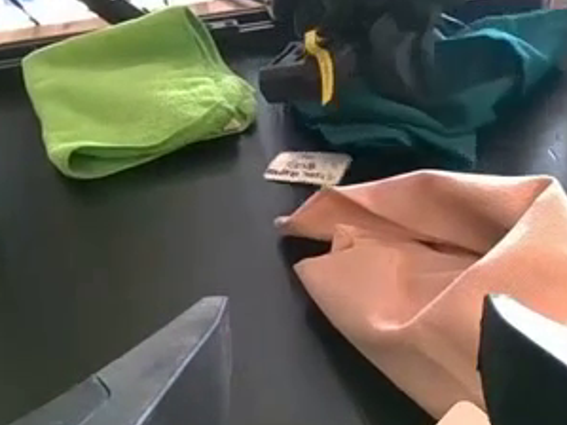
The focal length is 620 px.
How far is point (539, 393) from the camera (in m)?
0.08
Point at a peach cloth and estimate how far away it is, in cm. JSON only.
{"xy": [444, 236], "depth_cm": 27.1}
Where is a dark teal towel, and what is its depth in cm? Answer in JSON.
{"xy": [499, 54], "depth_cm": 43.6}
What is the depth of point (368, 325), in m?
0.23
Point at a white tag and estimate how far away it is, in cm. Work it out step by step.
Location: (296, 167)
Endpoints: (266, 168), (346, 168)
Size in pixels = 346 - 266 = 80 px
True size ≈ 5.0 cm
Distance = focal length × true size / size in pixels = 620 × 5.0 / 80 = 38.8 cm
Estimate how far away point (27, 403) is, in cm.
25.4
